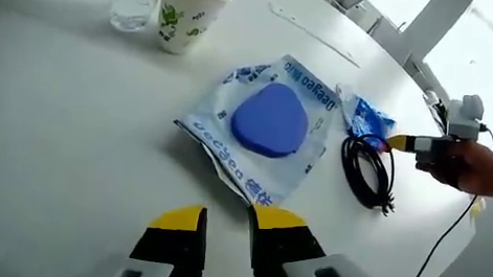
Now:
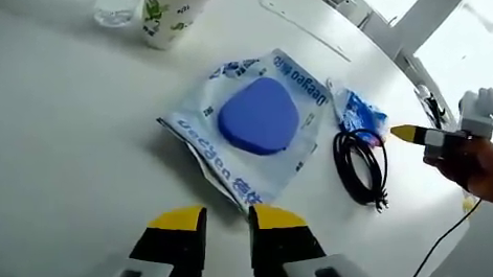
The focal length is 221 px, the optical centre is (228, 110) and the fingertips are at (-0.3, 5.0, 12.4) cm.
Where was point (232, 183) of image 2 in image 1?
[245, 183]
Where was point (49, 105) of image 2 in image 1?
[65, 106]
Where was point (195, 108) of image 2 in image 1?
[209, 111]
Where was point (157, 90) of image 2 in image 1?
[172, 94]
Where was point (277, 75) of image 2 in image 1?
[288, 81]
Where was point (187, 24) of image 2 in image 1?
[202, 30]
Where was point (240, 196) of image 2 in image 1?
[252, 196]
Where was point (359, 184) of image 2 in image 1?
[366, 188]
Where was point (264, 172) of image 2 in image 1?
[274, 174]
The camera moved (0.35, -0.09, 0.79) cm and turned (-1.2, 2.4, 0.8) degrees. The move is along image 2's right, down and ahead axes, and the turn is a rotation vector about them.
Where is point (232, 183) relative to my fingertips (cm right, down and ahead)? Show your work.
Match in image 1: (245, 183)
Lens distortion: small
Corrected for the turn = (245, 183) rotated by (1.2, -2.4, -0.8) degrees = (237, 178)
Parallax in x = 237 - 232 = 5 px, too small to triangulate
Depth ≈ 15.3 cm
Right of the camera ≈ 0.3 cm
Down from the camera ≈ 5.3 cm
From the fingertips = (right, down, depth) - fingertips = (0.3, 5.3, 15.3) - (-0.3, 5.0, 12.4) = (0.6, 0.3, 2.9) cm
Between the fingers? no
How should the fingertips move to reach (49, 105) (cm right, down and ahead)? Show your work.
Match in image 1: (65, 106)
Lens distortion: too large to triangulate
Depth ≈ 13.4 cm
Right of the camera ≈ -14.3 cm
Down from the camera ≈ -0.4 cm
From the fingertips = (right, down, depth) - fingertips = (-14.3, -0.4, 13.4) - (-0.3, 5.0, 12.4) = (-14.0, -5.4, 1.0) cm
Between the fingers? no
